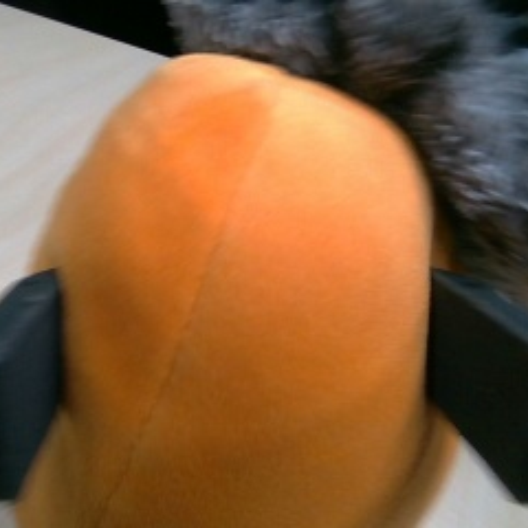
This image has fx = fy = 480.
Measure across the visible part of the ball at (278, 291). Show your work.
Physical size ≈ 6.5 cm
Edges: (62, 291), (427, 291)
Size in the image = 427 - 62 = 365 px
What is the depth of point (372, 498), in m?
0.080
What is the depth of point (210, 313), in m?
0.074
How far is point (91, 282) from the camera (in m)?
0.084
